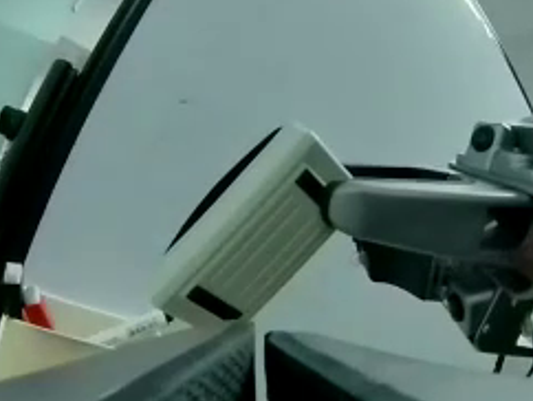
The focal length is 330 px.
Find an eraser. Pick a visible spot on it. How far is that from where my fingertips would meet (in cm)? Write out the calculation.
Where the fingertips would meet: pixel (279, 313), depth ~ 11.0 cm
Eraser: pixel (254, 221), depth ~ 14.9 cm
Forward = object depth - fingertip depth = 14.9 - 11.0 = 3.9 cm
Right of the fingertips ~ -0.9 cm
Down from the fingertips ~ -2.6 cm
Straight-line distance = sqrt(forward**2 + right**2 + down**2) = sqrt(3.9**2 + (-0.9)**2 + (-2.6)**2) = 4.8 cm
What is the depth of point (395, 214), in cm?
14.1
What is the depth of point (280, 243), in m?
0.15
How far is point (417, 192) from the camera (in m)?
0.14
